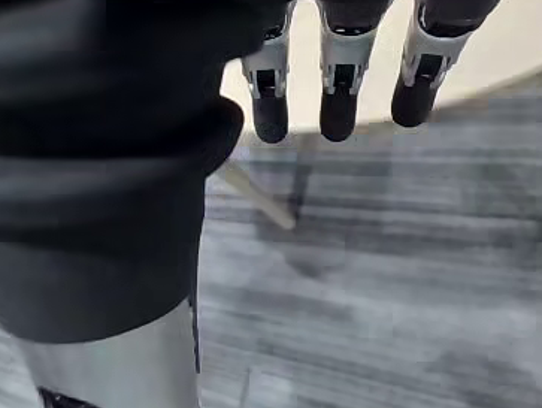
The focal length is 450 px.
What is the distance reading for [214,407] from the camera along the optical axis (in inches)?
26.67

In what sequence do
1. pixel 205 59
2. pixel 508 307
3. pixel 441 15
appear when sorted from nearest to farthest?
1. pixel 205 59
2. pixel 441 15
3. pixel 508 307

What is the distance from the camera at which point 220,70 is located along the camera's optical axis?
82mm

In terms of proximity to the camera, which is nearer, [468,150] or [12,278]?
[12,278]

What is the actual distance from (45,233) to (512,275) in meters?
0.608

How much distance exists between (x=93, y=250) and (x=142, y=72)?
3.4 centimetres

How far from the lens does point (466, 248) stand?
0.601 meters

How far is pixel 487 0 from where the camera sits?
0.095 metres

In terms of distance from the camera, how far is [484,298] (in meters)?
0.571

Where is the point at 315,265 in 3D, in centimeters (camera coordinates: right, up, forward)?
(6.9, -9.4, 68.3)

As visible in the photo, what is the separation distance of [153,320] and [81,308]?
0.015 metres

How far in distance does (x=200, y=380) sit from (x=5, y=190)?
0.691 meters

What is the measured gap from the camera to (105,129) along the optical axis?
0.071 metres

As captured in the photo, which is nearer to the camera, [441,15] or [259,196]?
[441,15]

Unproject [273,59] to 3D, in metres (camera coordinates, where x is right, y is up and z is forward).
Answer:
(0.001, 0.047, 0.151)

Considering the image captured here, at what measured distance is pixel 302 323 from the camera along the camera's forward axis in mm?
663

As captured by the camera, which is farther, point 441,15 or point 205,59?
point 441,15

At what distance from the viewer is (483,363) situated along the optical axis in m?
0.547

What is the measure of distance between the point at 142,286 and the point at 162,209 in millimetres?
18

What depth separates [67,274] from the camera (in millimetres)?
84

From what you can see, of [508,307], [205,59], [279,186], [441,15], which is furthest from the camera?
[279,186]

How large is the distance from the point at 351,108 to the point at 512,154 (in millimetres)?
532

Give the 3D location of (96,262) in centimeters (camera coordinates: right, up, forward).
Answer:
(-3.2, -1.1, 8.4)
